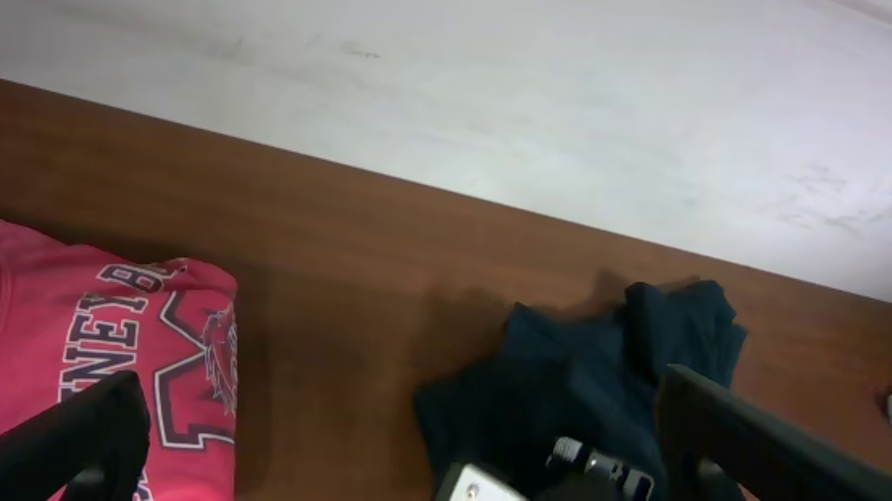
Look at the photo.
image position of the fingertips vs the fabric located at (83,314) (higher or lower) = Lower.
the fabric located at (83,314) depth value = 15 in.
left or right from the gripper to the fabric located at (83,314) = Left.
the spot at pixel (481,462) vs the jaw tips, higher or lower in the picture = Lower.
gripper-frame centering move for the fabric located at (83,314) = 9 in left, 6 in down.
